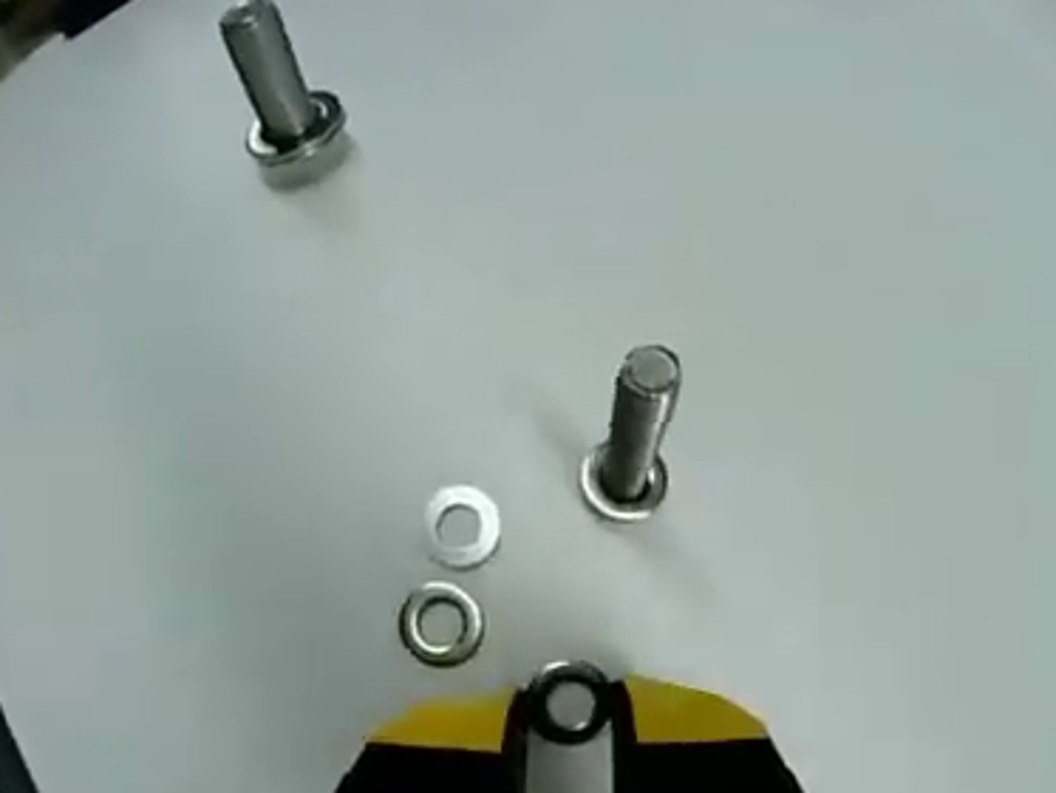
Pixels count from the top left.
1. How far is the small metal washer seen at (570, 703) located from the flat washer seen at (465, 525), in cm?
Roughly 4.8 centimeters
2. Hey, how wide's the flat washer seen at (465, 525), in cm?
Roughly 1.8 centimeters
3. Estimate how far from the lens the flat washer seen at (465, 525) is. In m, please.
Roughly 0.140 meters
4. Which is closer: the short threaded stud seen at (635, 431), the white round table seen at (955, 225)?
The short threaded stud
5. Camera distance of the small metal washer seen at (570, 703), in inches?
Roughly 4.8 inches
